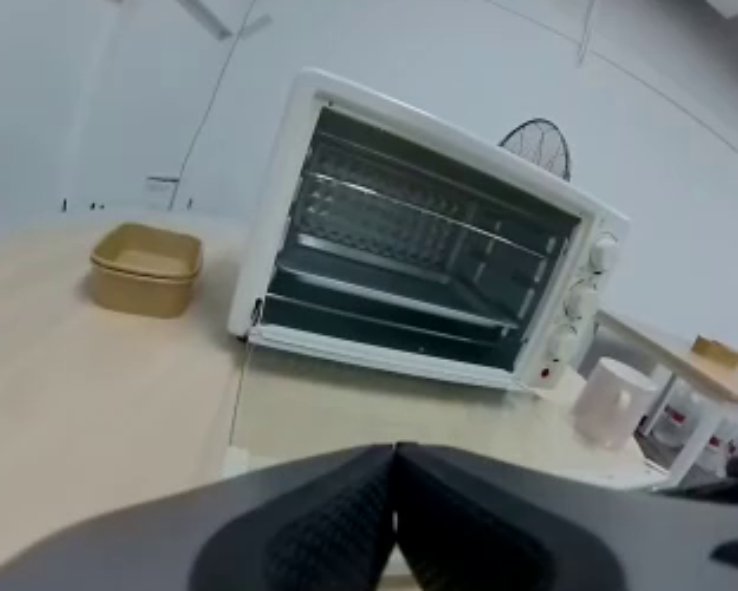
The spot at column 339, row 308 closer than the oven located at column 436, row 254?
yes
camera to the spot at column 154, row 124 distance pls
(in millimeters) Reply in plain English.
Relative to the camera, the spot at column 154, row 124 sits at a depth of 1306 mm.
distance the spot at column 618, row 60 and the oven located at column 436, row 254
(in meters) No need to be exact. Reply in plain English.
Between the spot at column 618, row 60 and the oven located at column 436, row 254, the distance is 2.01 m.
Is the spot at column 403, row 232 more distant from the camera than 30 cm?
yes
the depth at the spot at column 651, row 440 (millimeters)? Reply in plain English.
Seen from the camera, the spot at column 651, row 440 lies at a depth of 1993 mm.
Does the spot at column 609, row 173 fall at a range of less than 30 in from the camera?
no
